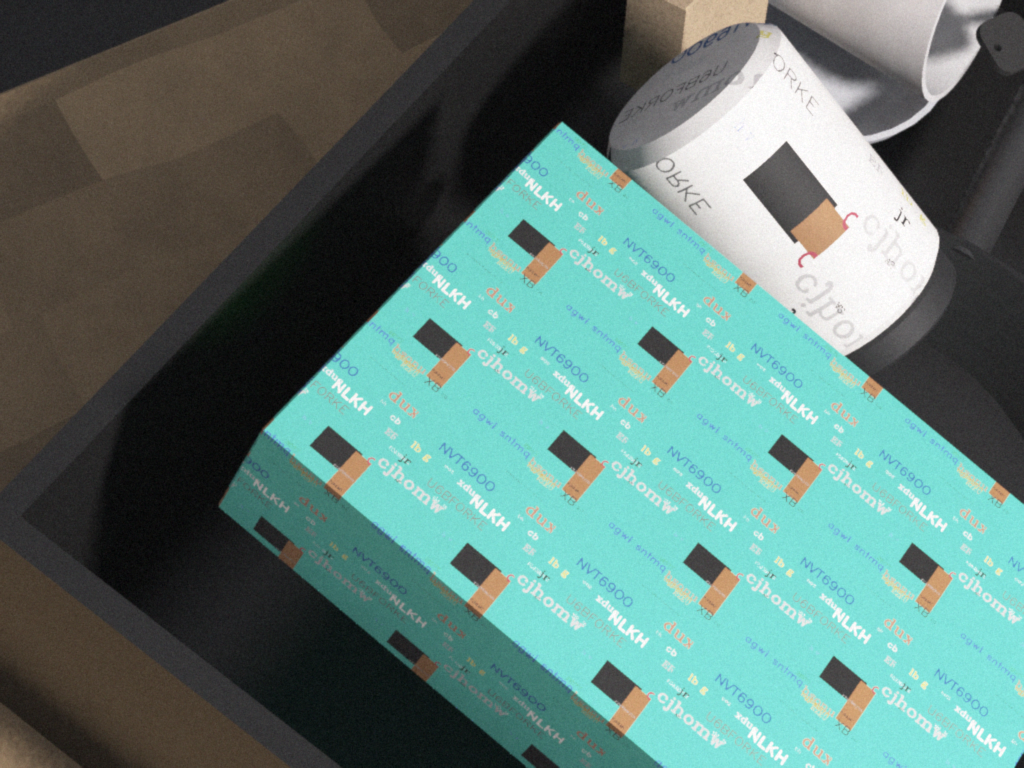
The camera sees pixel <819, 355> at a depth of 93.6 cm.
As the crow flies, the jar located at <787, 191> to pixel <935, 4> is 17.3 cm.
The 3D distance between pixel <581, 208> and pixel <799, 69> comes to 12.4 cm.
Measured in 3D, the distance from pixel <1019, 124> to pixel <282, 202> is 36.8 cm.
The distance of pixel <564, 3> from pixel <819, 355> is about 23.8 cm.
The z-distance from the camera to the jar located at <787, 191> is 98.5 cm.
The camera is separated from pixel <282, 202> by 94.0 cm.
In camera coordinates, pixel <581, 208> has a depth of 93.0 cm.
